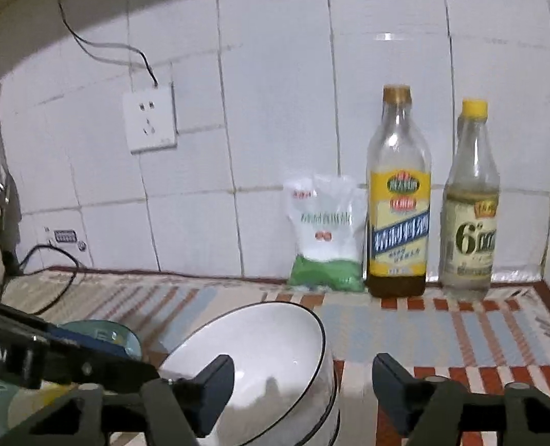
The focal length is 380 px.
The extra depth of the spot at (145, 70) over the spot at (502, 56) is 0.129 metres.
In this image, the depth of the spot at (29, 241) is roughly 0.698 metres.
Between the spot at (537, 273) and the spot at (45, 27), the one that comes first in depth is the spot at (537, 273).
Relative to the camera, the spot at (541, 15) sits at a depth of 0.364 metres.
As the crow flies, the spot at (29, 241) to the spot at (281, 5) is 0.661 metres.
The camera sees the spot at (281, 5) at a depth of 0.457 metres.
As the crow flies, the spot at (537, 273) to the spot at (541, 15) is 0.372 metres.
